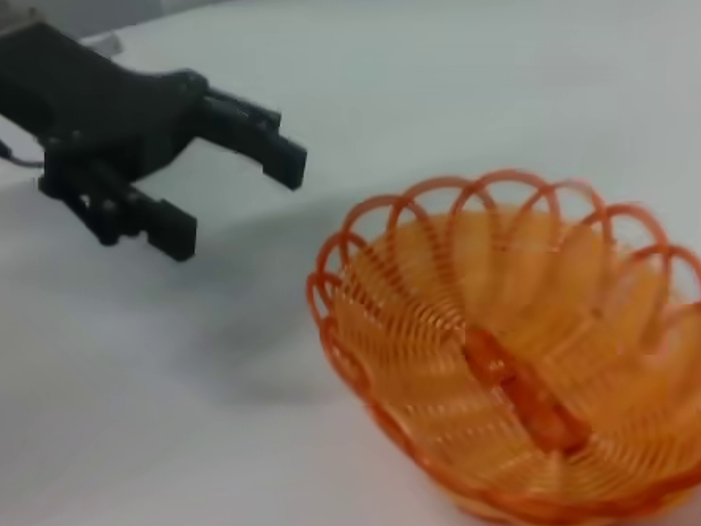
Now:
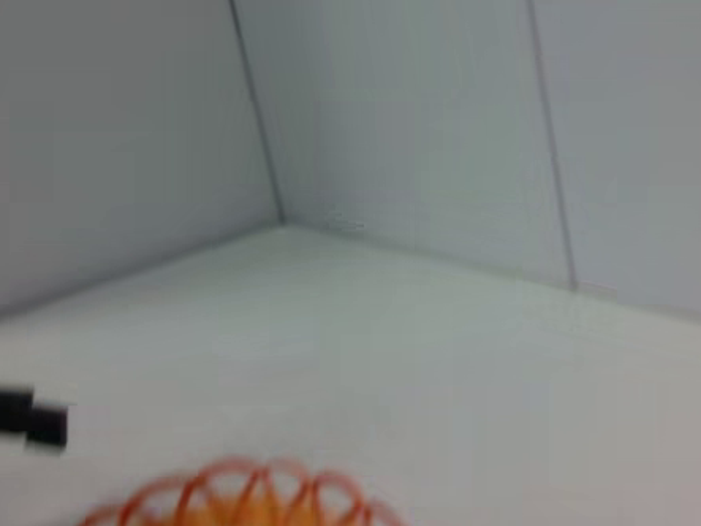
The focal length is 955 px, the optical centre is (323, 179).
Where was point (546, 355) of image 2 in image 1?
out of view
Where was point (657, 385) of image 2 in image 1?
out of view
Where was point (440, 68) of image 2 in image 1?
out of view
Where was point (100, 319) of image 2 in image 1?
out of view
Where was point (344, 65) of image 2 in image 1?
out of view
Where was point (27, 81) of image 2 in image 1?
out of view
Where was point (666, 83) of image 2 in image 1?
out of view
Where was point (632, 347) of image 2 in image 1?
out of view
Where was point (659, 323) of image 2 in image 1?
out of view
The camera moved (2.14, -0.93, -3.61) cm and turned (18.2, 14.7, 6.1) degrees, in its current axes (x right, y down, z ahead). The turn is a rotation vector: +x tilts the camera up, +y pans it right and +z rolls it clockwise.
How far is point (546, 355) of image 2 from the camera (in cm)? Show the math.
Same point in image 1: out of view, so can't triangulate
Depth ≈ 56.6 cm
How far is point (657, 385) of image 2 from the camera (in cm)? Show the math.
Same point in image 1: out of view, so can't triangulate
Depth ≈ 50.5 cm
